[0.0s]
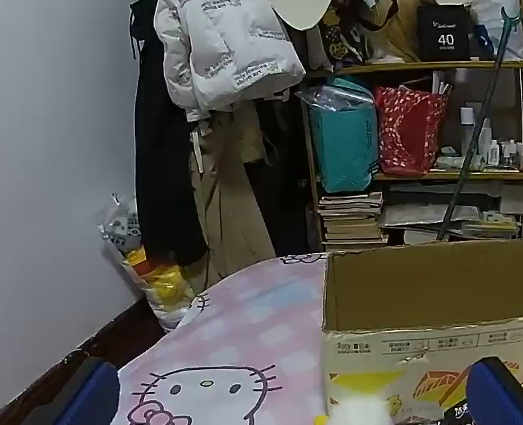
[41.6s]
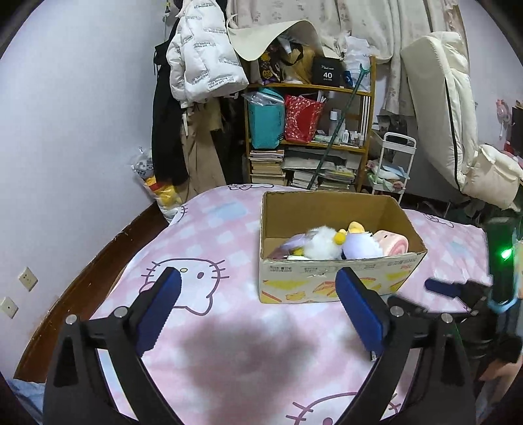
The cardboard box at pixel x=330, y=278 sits 9.2 inches from the camera.
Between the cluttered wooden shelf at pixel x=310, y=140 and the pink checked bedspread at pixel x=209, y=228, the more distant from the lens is the cluttered wooden shelf.
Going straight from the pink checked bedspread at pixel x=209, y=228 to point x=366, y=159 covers 38.1 inches.
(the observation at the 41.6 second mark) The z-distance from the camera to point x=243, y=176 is 48.9 inches.
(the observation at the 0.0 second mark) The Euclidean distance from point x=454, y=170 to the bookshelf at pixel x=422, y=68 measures 12.2 inches.
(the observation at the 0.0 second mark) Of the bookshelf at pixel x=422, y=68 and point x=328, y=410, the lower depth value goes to point x=328, y=410.
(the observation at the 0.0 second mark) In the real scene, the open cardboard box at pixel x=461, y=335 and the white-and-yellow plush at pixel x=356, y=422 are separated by 4.1 inches, point to point.
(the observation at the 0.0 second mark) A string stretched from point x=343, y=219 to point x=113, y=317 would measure 32.3 inches.
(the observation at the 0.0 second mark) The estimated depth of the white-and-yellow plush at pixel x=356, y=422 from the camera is 11.2 inches.
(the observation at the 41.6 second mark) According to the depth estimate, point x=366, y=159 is 39.1 inches from the camera.
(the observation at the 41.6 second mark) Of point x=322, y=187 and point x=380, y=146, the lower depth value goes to point x=380, y=146.
